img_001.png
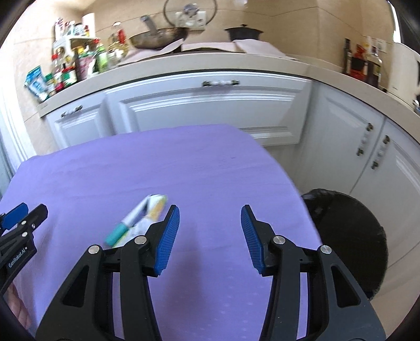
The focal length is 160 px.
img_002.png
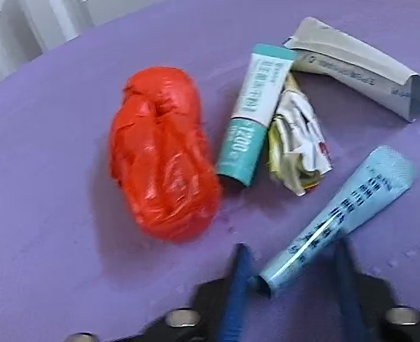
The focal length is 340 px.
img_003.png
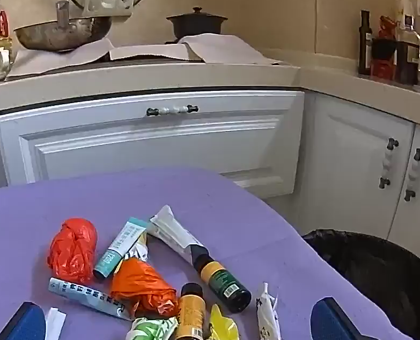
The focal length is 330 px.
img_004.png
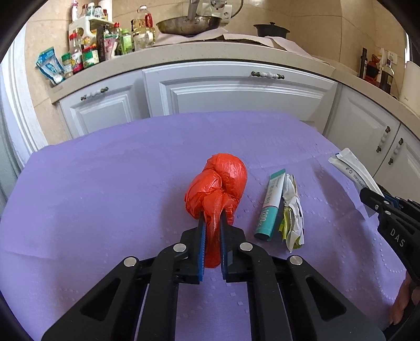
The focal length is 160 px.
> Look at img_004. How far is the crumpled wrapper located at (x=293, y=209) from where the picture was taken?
Estimated at 13.5 cm.
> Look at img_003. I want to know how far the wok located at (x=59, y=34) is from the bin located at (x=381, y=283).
~95.1 cm
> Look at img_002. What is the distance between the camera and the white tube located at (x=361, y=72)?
I'd estimate 14.9 cm.
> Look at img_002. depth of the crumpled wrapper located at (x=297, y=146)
Estimated at 13.5 cm.
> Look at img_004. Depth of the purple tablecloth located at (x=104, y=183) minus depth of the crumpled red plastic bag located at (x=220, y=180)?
Close to 5.5 cm.
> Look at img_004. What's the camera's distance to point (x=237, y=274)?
Estimated at 6.3 cm.
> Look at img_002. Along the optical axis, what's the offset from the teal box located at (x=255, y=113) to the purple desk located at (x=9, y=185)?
5.3 cm more distance.
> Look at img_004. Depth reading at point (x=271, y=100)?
I'd estimate 50.4 cm.
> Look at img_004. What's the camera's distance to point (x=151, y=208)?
Maybe 15.8 cm.
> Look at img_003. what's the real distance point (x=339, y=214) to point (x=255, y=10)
Roughly 88.5 cm in a straight line.
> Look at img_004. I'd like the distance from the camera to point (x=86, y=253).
Estimated at 11.4 cm.
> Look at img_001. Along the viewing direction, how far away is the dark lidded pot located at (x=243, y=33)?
Estimated at 57.7 cm.
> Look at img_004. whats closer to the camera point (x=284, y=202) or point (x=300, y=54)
Point (x=284, y=202) sits closer.
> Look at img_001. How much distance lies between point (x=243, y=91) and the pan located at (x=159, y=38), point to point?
roughly 44.7 cm
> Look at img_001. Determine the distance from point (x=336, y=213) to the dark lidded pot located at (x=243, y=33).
They're about 84.1 cm apart.
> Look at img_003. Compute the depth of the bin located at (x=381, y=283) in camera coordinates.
48.9 cm from the camera.
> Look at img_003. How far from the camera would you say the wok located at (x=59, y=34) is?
I'd estimate 78.5 cm.
